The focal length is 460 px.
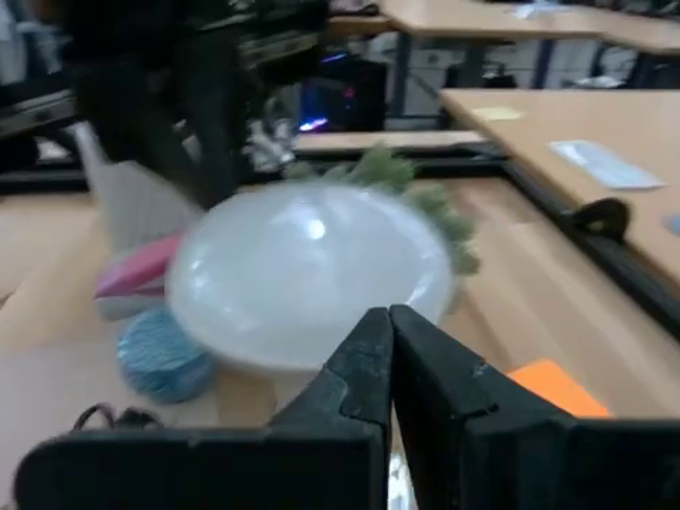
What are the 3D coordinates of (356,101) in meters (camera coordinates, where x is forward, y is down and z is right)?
(2.316, -0.776, 0.083)

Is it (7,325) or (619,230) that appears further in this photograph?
(619,230)

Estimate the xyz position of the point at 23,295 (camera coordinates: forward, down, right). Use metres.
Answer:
(0.389, 0.034, -0.267)

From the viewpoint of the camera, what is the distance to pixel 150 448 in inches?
1.34

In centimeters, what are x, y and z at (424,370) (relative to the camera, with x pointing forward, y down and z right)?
(7.3, 1.8, 1.3)

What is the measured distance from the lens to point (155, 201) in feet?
1.24

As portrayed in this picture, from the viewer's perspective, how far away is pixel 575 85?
3.20 metres

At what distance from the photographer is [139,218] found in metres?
0.39

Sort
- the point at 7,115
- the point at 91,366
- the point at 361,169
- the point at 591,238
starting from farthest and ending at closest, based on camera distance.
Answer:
the point at 591,238
the point at 91,366
the point at 361,169
the point at 7,115

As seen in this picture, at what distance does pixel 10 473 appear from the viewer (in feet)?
0.84

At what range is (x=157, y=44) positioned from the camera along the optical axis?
19.8 centimetres

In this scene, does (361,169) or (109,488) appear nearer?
(109,488)

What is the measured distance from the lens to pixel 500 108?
91.2cm

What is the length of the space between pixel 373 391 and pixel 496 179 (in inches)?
23.45

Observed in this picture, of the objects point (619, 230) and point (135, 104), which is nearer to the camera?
point (135, 104)

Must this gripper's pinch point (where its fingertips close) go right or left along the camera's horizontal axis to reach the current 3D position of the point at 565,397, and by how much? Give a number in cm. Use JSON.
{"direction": "right", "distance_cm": 14.0}

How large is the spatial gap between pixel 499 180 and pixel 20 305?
1.786 feet

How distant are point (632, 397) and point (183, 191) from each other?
31.7 centimetres

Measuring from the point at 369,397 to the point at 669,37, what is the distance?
2.72 meters

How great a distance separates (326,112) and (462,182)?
183.6cm

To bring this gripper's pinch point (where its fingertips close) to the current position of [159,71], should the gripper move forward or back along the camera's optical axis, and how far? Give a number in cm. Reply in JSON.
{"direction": "forward", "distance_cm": 8.7}

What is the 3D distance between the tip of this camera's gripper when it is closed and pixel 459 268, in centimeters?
18.0

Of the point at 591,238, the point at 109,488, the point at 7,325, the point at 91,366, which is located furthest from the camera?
the point at 591,238

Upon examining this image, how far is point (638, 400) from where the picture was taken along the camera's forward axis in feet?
1.02

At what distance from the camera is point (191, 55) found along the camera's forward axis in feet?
0.64

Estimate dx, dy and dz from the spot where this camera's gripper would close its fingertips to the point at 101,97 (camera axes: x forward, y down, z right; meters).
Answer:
(0.076, -0.081, -0.108)
